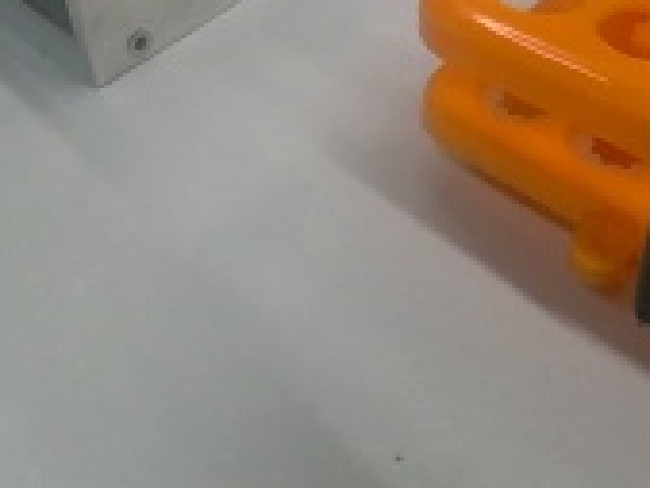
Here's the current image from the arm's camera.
1. Looking at this photo, is the point at 613,351 or the point at 105,159 farther from where the picture was taken?
A. the point at 105,159 B. the point at 613,351
A
2. What's the range from the camera to the point at 563,82?
A. 33.6 centimetres B. 16.2 centimetres C. 7.8 centimetres
B
3. distance camera the point at 328,401
A. 35.5 centimetres B. 73.6 centimetres C. 17.1 centimetres
C
4. Give me the depth of the point at 544,313.
A. 32.9 centimetres B. 58.6 centimetres C. 18.4 centimetres D. 10.3 centimetres
C
5. Say the depth of the point at 417,240.
A. 19.6 centimetres B. 37.0 centimetres C. 10.4 centimetres
A
6. Estimate the distance that separates the point at 544,313 and the point at 105,159.
A. 11.0 centimetres B. 48.6 centimetres C. 23.1 centimetres D. 102.0 centimetres
A
7. the depth at the point at 301,251?
A. 40.7 centimetres B. 19.4 centimetres
B
